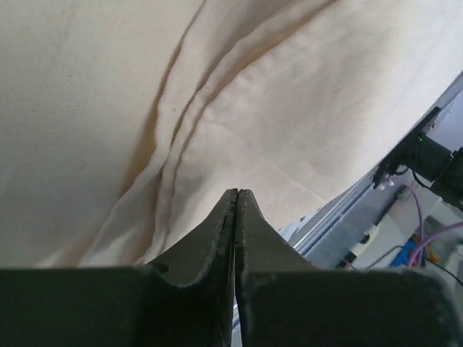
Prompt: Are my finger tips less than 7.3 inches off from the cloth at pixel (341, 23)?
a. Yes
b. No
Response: a. Yes

